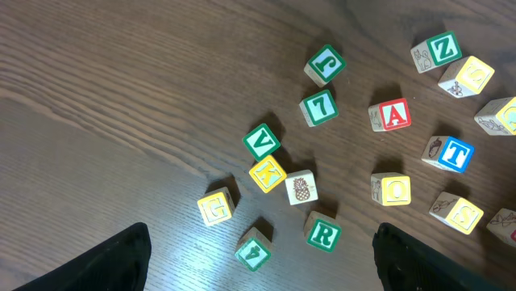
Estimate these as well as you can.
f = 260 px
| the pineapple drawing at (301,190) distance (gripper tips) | 19 cm |
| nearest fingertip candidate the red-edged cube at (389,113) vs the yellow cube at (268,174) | the yellow cube |
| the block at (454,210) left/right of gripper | right |
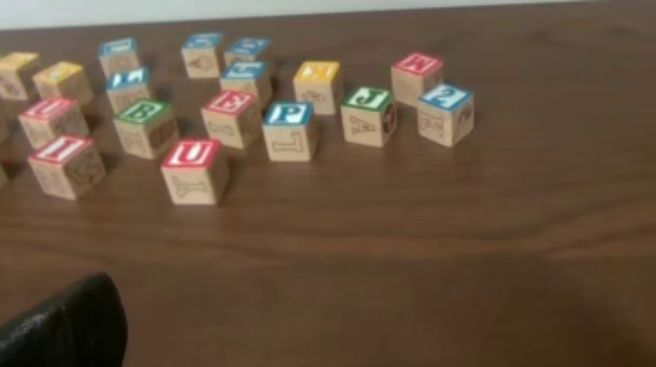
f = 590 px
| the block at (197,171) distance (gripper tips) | 29 cm |
